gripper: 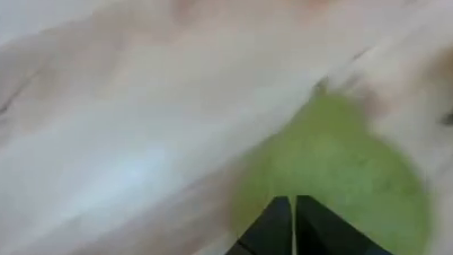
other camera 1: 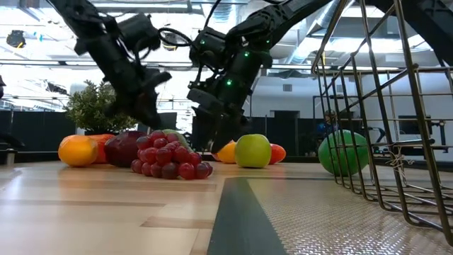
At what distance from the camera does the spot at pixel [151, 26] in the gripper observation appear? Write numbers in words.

Twenty centimetres

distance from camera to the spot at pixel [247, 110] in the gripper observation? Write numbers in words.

Twenty centimetres

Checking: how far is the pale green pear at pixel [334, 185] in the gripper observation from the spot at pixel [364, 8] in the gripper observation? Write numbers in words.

Twelve centimetres

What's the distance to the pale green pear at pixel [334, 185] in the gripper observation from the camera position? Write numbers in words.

Nineteen centimetres

